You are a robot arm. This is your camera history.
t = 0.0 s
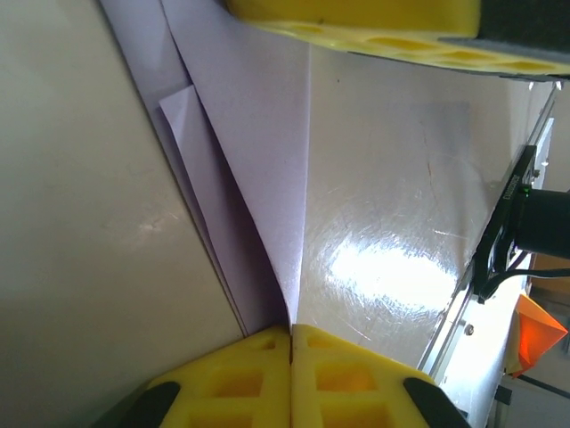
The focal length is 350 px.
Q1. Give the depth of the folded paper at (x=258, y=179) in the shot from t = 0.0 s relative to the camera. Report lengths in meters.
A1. ~0.080 m

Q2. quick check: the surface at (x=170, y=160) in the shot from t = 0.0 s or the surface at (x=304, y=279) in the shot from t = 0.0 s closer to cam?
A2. the surface at (x=170, y=160) in the shot from t = 0.0 s

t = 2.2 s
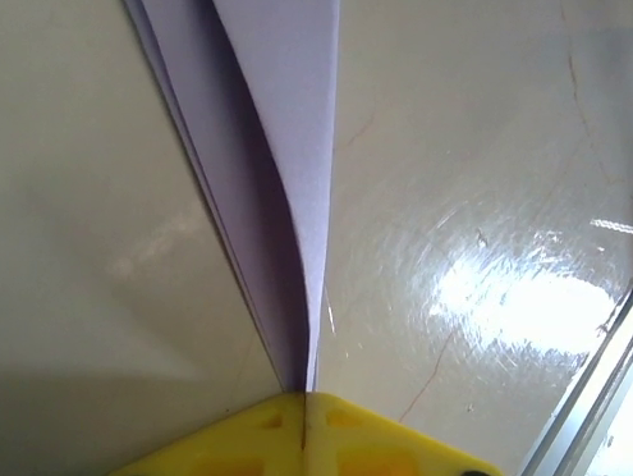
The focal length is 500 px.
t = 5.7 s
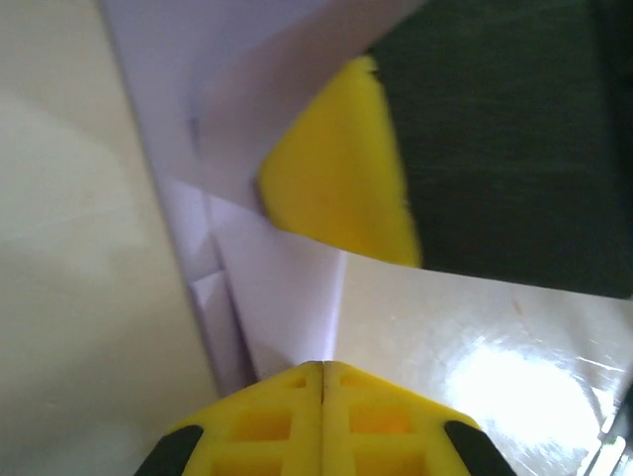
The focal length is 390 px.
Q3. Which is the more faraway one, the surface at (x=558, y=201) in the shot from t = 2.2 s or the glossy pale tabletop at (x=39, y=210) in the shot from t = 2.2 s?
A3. the surface at (x=558, y=201) in the shot from t = 2.2 s

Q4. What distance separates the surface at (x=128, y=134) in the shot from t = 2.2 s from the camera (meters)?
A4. ~0.063 m

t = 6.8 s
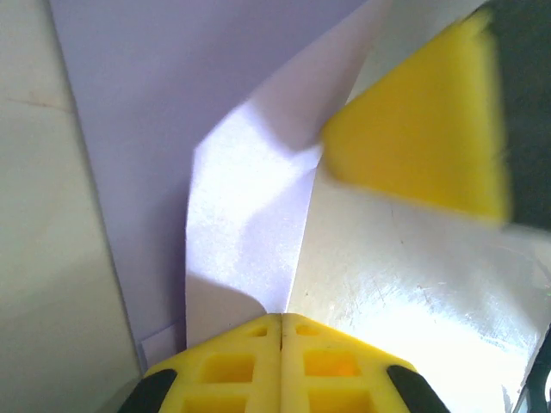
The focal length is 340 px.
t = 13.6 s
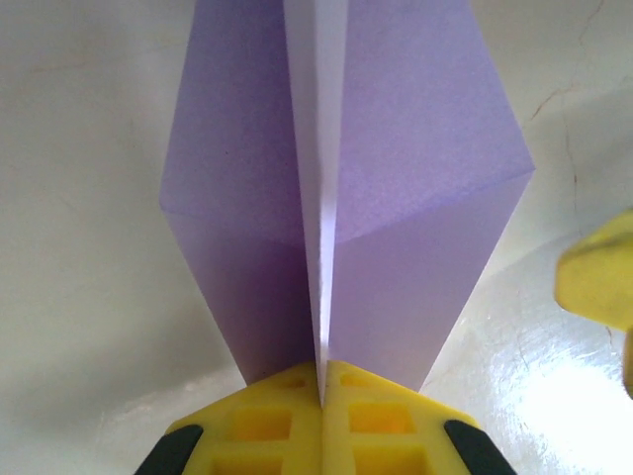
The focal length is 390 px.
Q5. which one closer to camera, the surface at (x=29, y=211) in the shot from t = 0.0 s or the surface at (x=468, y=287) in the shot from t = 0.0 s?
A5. the surface at (x=29, y=211) in the shot from t = 0.0 s

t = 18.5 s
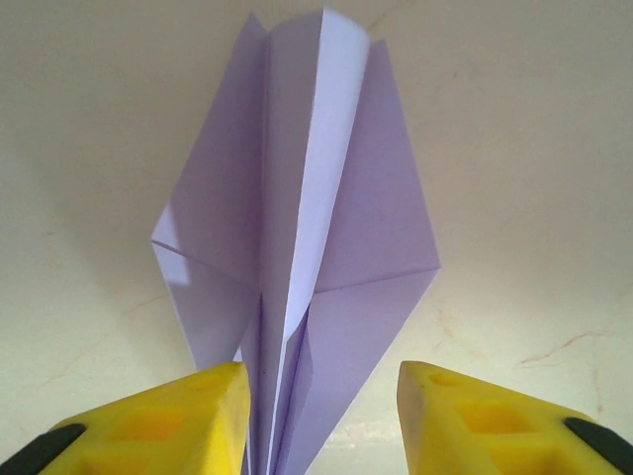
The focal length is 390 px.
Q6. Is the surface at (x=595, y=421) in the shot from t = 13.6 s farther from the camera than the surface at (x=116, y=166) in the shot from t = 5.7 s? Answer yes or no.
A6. yes

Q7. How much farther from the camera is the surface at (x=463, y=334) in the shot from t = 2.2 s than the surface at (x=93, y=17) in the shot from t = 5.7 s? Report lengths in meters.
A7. 0.062 m

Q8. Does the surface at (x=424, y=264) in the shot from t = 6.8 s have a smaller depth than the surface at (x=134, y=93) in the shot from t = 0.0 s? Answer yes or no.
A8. no

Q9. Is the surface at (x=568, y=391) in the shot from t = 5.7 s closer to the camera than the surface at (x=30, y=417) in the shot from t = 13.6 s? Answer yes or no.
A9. no

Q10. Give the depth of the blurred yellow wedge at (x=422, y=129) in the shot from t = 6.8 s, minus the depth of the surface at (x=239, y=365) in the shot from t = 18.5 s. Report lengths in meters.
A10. -0.029 m

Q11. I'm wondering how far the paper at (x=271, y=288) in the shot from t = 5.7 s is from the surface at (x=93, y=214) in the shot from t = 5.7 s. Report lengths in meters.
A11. ~0.042 m

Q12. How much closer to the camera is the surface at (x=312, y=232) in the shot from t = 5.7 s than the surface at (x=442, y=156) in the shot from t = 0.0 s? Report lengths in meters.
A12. 0.097 m

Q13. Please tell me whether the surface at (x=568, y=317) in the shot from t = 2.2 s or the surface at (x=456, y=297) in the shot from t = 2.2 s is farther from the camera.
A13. the surface at (x=568, y=317) in the shot from t = 2.2 s

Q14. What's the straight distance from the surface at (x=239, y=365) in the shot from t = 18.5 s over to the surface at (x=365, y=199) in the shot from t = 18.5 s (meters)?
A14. ~0.098 m

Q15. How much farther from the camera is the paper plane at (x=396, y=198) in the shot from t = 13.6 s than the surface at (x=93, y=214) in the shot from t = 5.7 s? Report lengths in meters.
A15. 0.029 m

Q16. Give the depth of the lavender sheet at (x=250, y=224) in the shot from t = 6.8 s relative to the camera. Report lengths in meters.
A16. ~0.087 m

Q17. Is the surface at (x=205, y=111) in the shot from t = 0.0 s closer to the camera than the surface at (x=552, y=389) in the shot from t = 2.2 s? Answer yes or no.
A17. yes

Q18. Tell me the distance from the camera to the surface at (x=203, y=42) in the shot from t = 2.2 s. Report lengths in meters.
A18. ~0.068 m

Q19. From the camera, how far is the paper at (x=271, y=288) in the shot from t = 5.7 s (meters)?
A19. ~0.096 m

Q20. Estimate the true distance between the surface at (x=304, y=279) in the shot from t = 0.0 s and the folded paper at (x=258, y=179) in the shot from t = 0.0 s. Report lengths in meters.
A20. ~0.037 m

